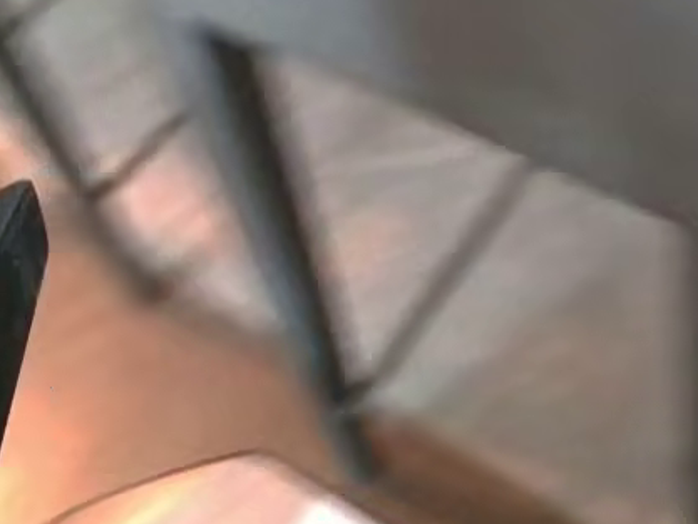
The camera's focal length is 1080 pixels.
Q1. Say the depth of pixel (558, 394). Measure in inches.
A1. 37.2 inches

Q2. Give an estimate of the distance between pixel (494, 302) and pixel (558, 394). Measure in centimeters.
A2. 11.8 centimeters

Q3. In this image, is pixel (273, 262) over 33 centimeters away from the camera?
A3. yep

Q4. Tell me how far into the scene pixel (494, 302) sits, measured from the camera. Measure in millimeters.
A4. 1019 millimeters

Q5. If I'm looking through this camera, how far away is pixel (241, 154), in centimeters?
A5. 64.8 centimeters

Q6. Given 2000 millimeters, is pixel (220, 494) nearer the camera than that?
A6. yep

